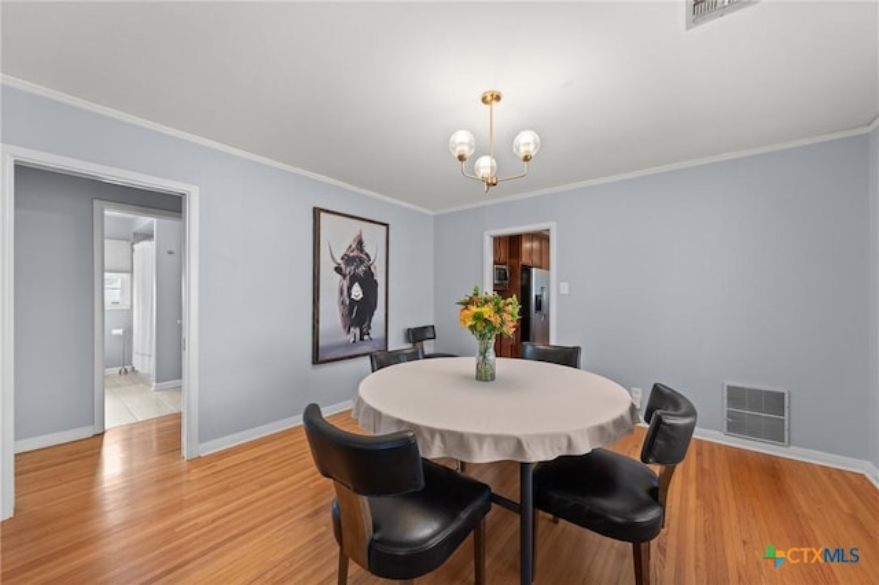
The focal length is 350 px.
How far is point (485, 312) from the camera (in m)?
1.864
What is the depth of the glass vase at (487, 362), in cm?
194.9
